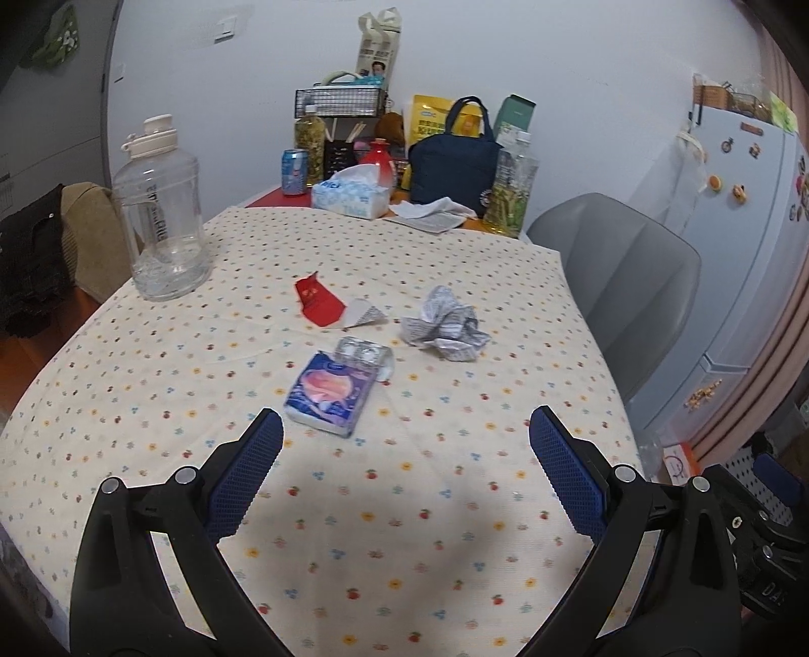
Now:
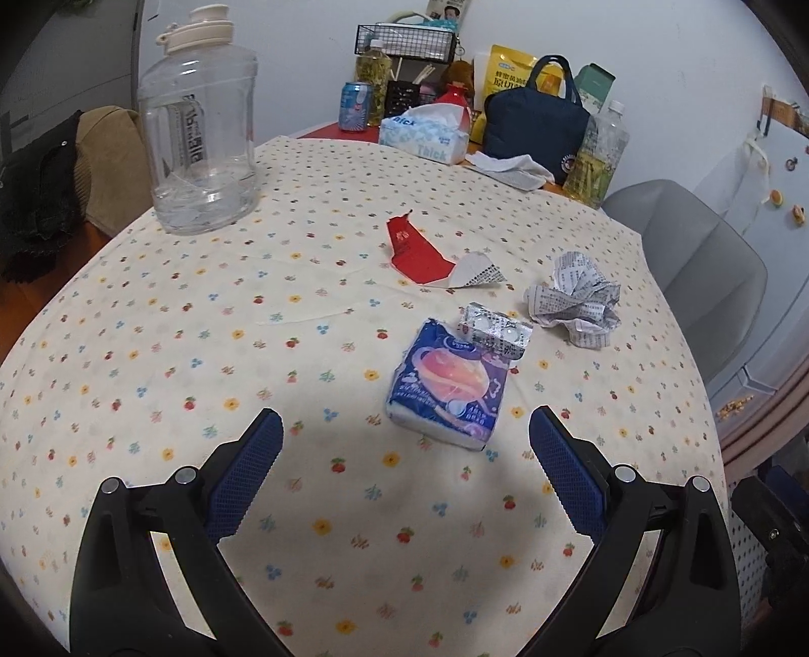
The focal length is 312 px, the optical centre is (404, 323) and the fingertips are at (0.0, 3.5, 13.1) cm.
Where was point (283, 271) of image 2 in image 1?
[227, 326]
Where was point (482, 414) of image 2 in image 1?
[341, 409]
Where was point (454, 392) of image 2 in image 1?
[324, 396]
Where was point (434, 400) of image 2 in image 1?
[310, 401]
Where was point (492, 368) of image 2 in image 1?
[357, 380]
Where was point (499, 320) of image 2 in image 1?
[362, 346]
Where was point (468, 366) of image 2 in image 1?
[337, 380]
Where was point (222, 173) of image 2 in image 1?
[182, 250]
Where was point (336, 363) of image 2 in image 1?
[258, 385]
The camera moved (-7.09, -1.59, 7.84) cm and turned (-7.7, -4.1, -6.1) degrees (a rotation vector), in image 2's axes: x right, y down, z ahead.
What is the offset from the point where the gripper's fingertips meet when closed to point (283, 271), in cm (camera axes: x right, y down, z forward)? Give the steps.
Same point in image 1: (227, 326)
Lens distortion: too large to triangulate
Estimated depth ≈ 22.1 cm
Right of the camera ≈ -9.1 cm
Down from the camera ≈ -4.0 cm
Offset = (right, down, depth) - fingertips = (-9.1, -4.0, 22.1) - (0.0, 3.5, 13.1) = (-9.1, -7.5, 9.0) cm
Would the fingertips close on that exact spot? no
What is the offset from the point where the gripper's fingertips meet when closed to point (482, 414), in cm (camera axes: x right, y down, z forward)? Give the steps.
Same point in image 1: (341, 409)
Lens distortion: small
Corrected for the turn = (341, 409) rotated by (7.7, 4.1, 6.1) degrees = (359, 359)
Disparity in x = 359 - 482 = -123 px
Pixels from centre = 359 - 404 = -45 px
Depth = (focal length · move right - pixels from centre · move ahead) / disparity = (312 · (-7.09) - (-45) · 7.84) / (-123) = (-2212.08 - (-352.8)) / (-123) = -1859.28 / (-123) = 15.1 cm
Right of the camera ≈ 4.0 cm
Down from the camera ≈ 4.6 cm
Offset = (right, down, depth) - fingertips = (4.0, 4.6, 15.1) - (0.0, 3.5, 13.1) = (4.0, 1.1, 2.0) cm
Would the fingertips close on that exact spot? no
